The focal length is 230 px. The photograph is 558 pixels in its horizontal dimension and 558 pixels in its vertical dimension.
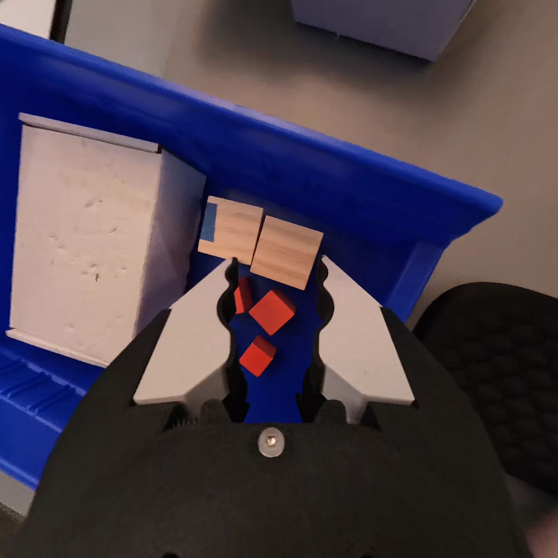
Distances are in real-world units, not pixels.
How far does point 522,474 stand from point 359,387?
0.209m

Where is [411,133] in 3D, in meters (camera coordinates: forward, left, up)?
(0.167, -0.095, 0.104)

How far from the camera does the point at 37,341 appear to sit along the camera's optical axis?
0.171m

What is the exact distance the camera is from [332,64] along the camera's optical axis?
0.559 ft

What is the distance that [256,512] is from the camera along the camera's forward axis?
4.1 cm

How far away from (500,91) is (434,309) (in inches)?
5.94

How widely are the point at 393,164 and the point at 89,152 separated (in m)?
0.178

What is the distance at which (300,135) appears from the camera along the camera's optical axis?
8.5 centimetres

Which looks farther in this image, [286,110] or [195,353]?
[286,110]

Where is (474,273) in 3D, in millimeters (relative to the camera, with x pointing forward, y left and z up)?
(171, -143, 4)

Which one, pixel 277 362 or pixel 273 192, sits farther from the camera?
pixel 277 362

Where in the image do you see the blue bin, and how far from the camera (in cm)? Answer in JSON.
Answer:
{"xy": [302, 157], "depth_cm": 9.7}

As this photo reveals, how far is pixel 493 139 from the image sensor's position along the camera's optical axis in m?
0.159

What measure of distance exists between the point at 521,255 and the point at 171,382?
228 millimetres

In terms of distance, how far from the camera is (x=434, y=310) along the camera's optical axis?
173 millimetres

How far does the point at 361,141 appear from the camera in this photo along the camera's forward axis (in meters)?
0.173

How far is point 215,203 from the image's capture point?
0.155m

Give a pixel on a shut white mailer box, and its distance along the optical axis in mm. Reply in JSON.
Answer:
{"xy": [81, 235], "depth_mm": 157}

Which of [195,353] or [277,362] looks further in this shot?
[277,362]
